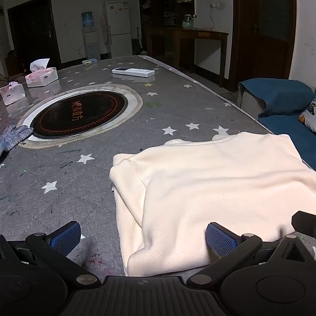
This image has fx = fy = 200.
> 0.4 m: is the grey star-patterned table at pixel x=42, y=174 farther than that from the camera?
No.
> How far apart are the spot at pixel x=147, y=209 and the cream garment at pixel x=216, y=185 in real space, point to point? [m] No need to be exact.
About 0.08 m.
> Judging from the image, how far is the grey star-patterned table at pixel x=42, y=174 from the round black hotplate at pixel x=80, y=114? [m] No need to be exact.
About 0.20 m.
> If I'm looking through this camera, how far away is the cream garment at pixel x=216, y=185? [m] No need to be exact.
About 0.20 m.
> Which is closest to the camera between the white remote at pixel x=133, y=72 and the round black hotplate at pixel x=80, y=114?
The round black hotplate.
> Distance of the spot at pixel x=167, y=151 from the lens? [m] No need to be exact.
About 0.24 m.
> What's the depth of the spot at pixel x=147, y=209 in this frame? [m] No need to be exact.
About 0.17 m.
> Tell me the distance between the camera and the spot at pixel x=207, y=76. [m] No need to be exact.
About 2.67 m.
